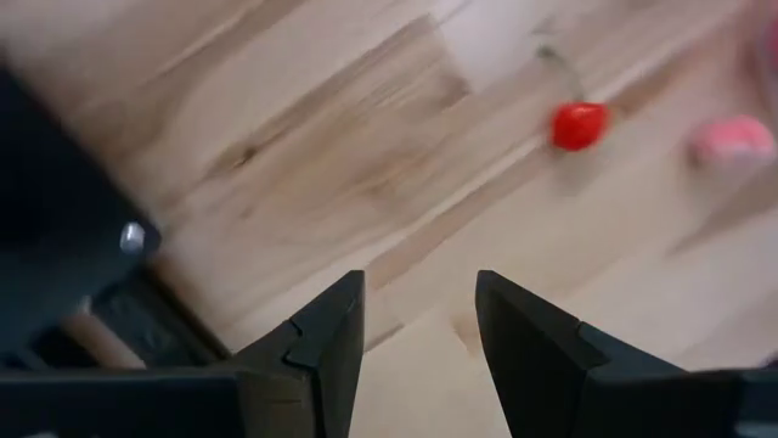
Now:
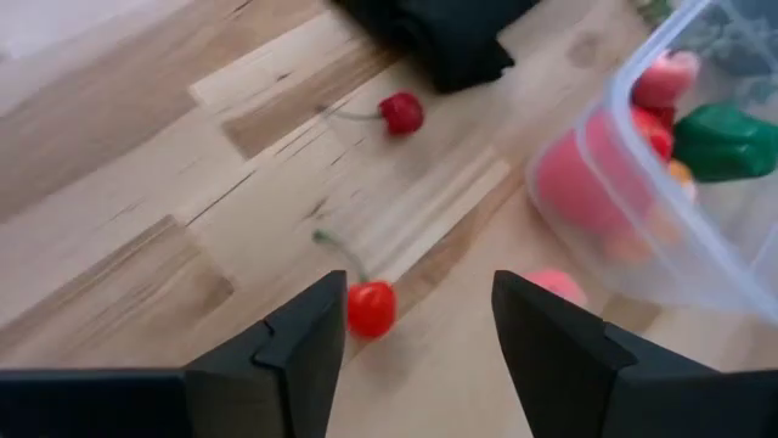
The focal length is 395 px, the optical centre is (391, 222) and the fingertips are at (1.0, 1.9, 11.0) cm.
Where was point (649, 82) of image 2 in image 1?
out of view
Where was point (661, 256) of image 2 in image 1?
out of view
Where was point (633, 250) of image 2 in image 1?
out of view
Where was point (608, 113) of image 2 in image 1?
out of view
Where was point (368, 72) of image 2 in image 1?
out of view
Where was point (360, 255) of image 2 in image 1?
[579, 74]
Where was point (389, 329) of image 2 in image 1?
[590, 145]
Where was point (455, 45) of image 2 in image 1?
out of view
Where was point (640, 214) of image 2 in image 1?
out of view
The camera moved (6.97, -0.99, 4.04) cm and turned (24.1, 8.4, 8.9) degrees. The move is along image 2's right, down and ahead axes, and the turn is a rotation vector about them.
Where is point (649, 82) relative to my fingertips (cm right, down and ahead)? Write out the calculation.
In image 1: out of view, so can't triangulate
Depth by eye ≈ 21.4 cm
Right of the camera ≈ 14.2 cm
Down from the camera ≈ -7.7 cm
Offset = (right, down, depth) - fingertips = (14.2, -7.7, 21.4) - (1.0, 1.9, 11.0) = (13.2, -9.6, 10.4) cm
Between the fingers? no
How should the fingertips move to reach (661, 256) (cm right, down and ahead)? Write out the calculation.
In image 1: out of view, so can't triangulate
Depth by eye ≈ 16.5 cm
Right of the camera = (x - centre x) * depth / focal length = (661 - 391) * 16.5 / 395 = 11.3 cm
Down from the camera = (y - centre y) * depth / focal length = (256 - 222) * 16.5 / 395 = 1.4 cm
Offset = (right, down, depth) - fingertips = (11.3, 1.4, 16.5) - (1.0, 1.9, 11.0) = (10.3, -0.5, 5.5) cm
Between the fingers? no
